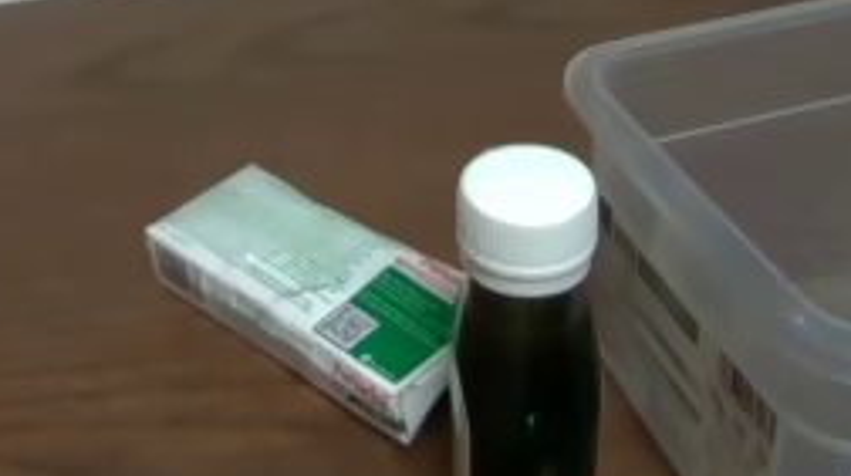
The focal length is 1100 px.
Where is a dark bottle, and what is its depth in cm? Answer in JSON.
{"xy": [528, 383], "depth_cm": 24.0}
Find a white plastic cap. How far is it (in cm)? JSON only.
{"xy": [528, 197], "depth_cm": 22.8}
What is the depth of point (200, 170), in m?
0.452
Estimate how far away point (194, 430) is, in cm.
33.0
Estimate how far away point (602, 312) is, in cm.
31.6
